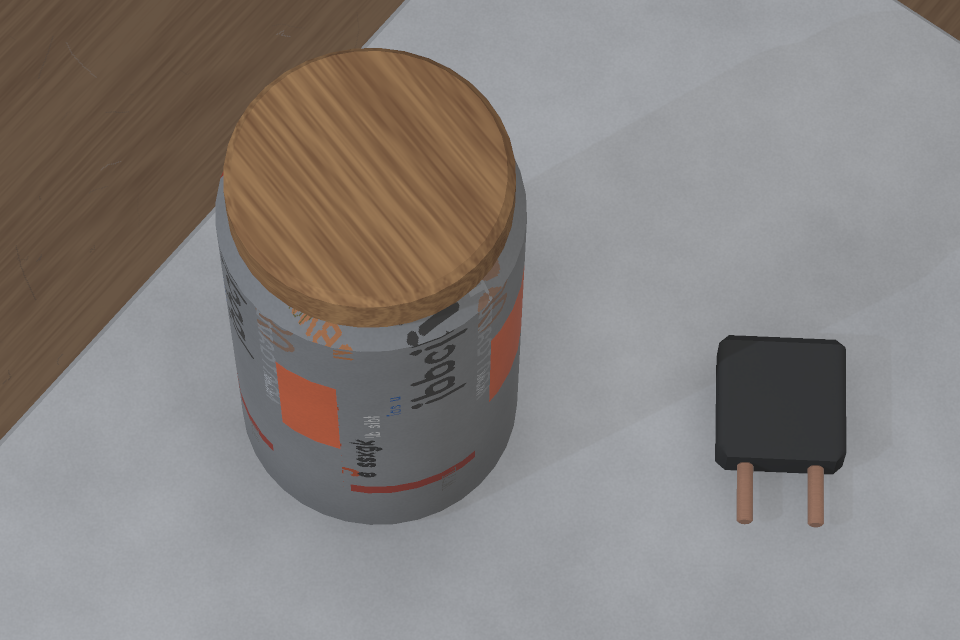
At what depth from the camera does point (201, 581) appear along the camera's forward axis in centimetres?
83.9

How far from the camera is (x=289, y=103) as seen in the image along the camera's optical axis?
744 millimetres

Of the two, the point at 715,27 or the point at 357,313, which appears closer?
the point at 357,313

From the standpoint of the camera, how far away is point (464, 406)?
0.788 m

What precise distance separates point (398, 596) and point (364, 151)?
151 millimetres

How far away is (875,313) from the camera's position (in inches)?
34.45

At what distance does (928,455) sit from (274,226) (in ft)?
0.722

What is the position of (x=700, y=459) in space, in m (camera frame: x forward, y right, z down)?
(0.856, 0.060, 0.038)

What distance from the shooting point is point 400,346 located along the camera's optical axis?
739mm

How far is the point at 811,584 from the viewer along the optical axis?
0.841 metres

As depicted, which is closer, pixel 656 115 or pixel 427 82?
pixel 427 82

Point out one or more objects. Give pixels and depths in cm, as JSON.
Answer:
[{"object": "charger", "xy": [780, 413], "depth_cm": 84.6}]

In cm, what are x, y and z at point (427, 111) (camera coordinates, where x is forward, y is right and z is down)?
(74.4, -1.2, -4.9)

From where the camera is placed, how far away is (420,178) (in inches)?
28.98

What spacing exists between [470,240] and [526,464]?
0.139 metres

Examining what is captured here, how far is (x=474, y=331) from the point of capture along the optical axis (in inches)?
29.59

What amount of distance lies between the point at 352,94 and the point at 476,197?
40 millimetres
